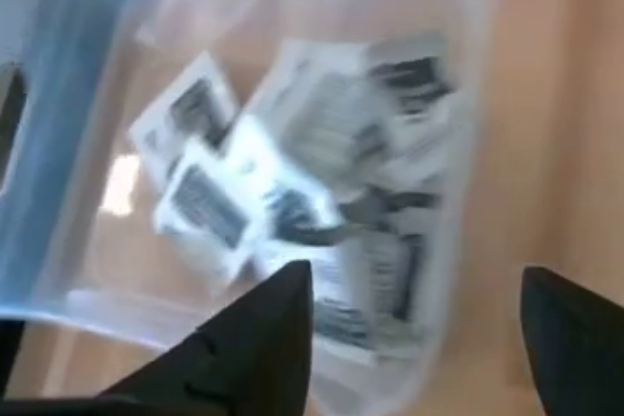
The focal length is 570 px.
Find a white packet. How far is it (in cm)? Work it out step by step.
Pixel: (193, 111)
Endpoints: (141, 158), (228, 84)
Apparent span = √((228 - 141)² + (158 - 84)²) = 114 px
Real span ≈ 5.5 cm
Depth = focal length × real span / apparent span = 570 × 5.5 / 114 = 27.5 cm
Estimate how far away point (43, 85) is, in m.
0.244
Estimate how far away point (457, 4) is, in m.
0.246
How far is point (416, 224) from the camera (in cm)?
19.1
